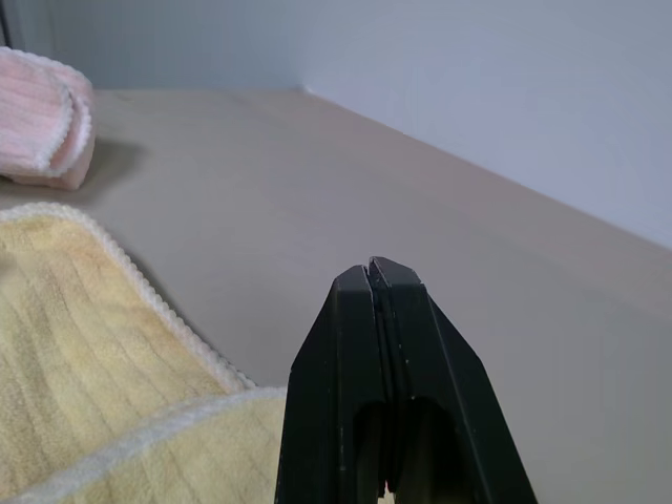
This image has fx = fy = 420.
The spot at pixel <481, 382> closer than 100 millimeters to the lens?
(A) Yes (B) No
(A)
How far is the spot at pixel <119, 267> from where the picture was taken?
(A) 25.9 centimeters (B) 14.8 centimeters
(A)
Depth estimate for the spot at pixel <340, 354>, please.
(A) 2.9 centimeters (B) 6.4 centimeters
(B)
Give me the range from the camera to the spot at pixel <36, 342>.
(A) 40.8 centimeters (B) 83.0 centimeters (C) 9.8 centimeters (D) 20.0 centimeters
(D)
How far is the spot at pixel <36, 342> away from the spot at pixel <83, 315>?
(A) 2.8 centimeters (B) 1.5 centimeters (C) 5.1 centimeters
(A)
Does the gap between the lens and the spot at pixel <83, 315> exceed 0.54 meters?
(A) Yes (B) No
(B)
